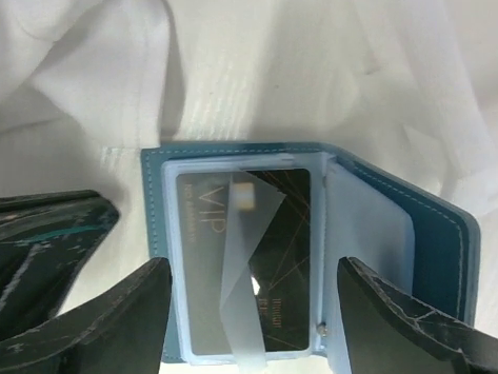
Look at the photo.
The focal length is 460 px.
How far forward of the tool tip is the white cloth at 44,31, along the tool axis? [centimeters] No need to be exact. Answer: 6 cm
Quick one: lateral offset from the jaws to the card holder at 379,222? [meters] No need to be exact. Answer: 0.04 m to the right
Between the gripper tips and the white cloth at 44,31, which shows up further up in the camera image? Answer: the white cloth at 44,31
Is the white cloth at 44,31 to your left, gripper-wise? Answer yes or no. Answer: yes
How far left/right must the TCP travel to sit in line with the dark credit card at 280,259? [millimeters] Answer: 11 mm to the right
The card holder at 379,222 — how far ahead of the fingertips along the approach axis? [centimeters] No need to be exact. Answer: 1 cm
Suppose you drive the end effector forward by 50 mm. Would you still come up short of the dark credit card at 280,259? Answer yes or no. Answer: no
